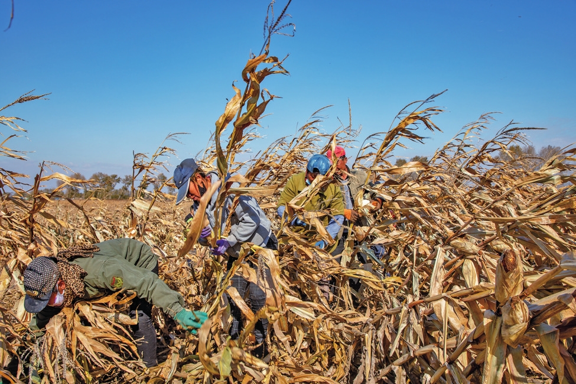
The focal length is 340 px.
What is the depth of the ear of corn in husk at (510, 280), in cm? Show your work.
Edge pixels: (505, 249), (503, 304)
Real span ≈ 18.1 cm
Apparent span = √((505 - 503)² + (304 - 249)²) = 55 px
Distance from the camera = focal length × real span / apparent span = 340 × 18.1 / 55 = 111.9 cm
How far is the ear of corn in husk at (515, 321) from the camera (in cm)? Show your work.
Edge pixels: (515, 295), (515, 347)
Real span ≈ 17.3 cm
Apparent span = 347 - 295 = 52 px
Distance from the camera = focal length × real span / apparent span = 340 × 17.3 / 52 = 113.1 cm
